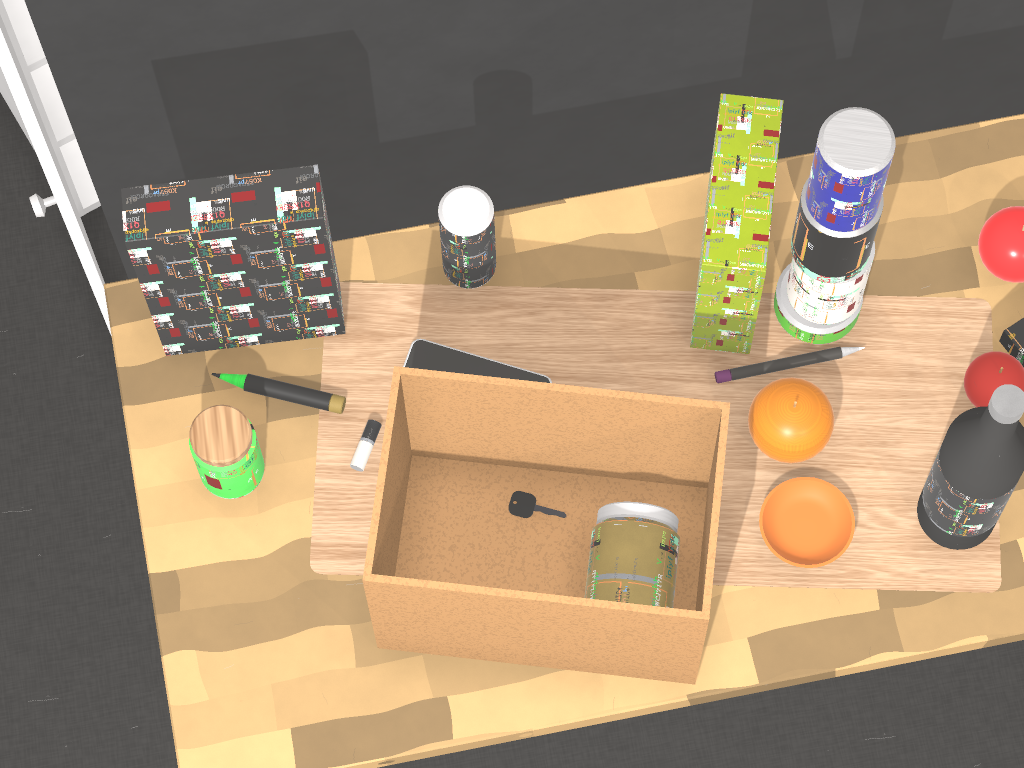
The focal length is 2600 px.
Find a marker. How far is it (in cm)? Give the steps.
Location: (784, 363)
Opposite edges: (715, 377), (864, 347)
Size in the image = √((864 - 715)² + (377 - 347)²) = 152 px
Physical size ≈ 15.0 cm
Distance = focal length · physical size / size in the image = 2600 · 15.0 / 152 = 256.6 cm
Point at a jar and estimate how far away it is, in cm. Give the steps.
Location: (226, 451)
Opposite edges: (195, 462), (257, 441)
Size in the image = √((257 - 195)² + (462 - 441)²) = 65 px
Physical size ≈ 6.0 cm
Distance = focal length · physical size / size in the image = 2600 · 6.0 / 65 = 240.0 cm
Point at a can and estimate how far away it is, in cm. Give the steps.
Location: (467, 236)
Opposite edges: (440, 239), (494, 235)
Size in the image = √((494 - 440)² + (239 - 235)²) = 54 px
Physical size ≈ 5.2 cm
Distance = focal length · physical size / size in the image = 2600 · 5.2 / 54 = 250.4 cm
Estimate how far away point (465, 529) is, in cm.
249.0
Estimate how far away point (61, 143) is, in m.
3.373
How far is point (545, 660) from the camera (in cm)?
242.0
